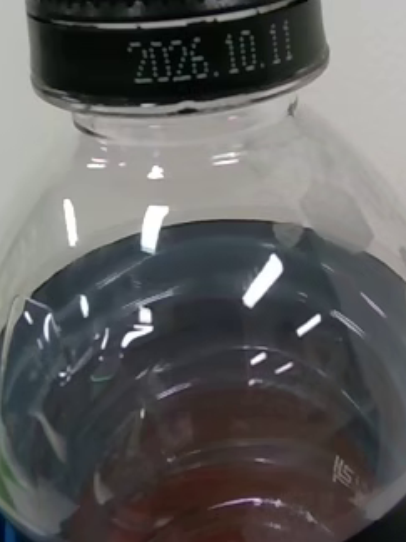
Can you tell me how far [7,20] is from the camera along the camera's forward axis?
0.313 m

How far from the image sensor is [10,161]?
13.41 inches

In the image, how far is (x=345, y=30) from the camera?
28.0 centimetres

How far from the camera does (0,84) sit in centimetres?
32.7
